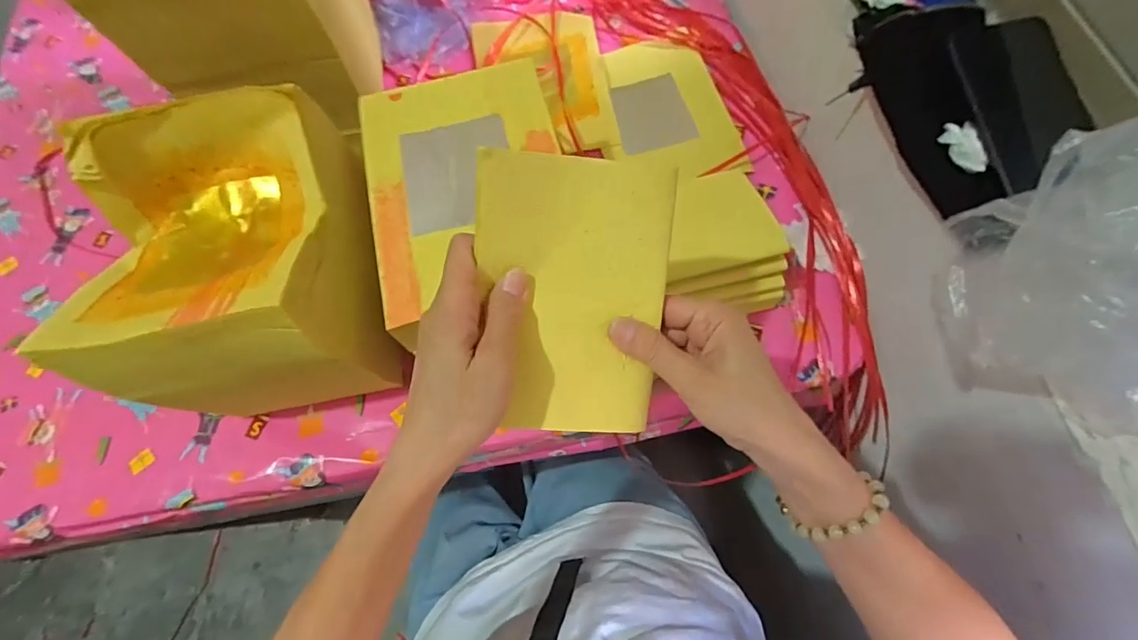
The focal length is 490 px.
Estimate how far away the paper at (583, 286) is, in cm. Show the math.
Edges: (574, 156), (574, 433)
Physical size ≈ 16.0 cm
Apparent size = 433 - 156 = 277 px
Distance from the camera = focal length × physical size / apparent size = 490 × 16.0 / 277 = 28.3 cm
